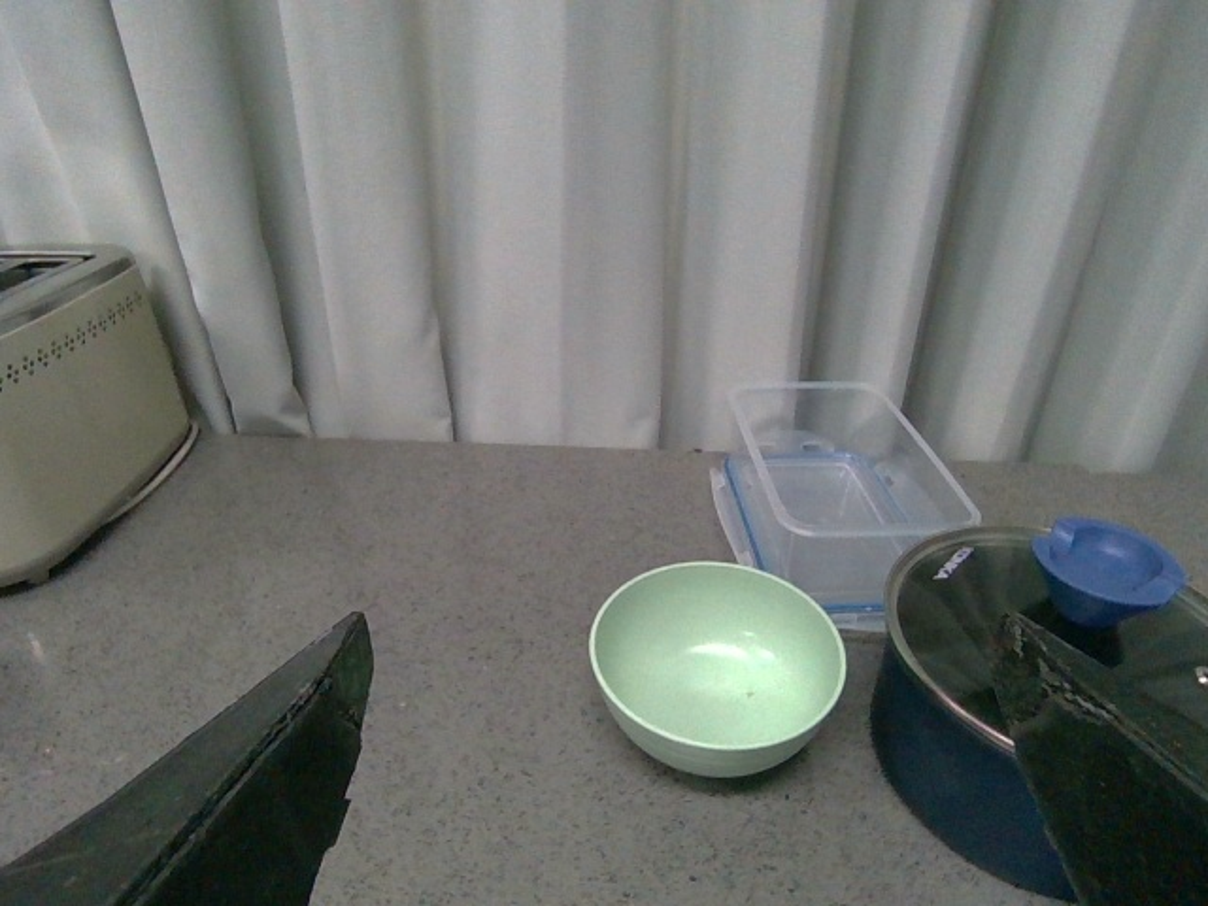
The blue bowl at [1108, 574] has a width of five centimetres.
Taking depth into account, the green bowl at [720, 661] and the blue bowl at [1108, 574] are twenty centimetres apart.
Comparing how far the toaster and the blue bowl at [1108, 574] are from the camera, the farther is the toaster.
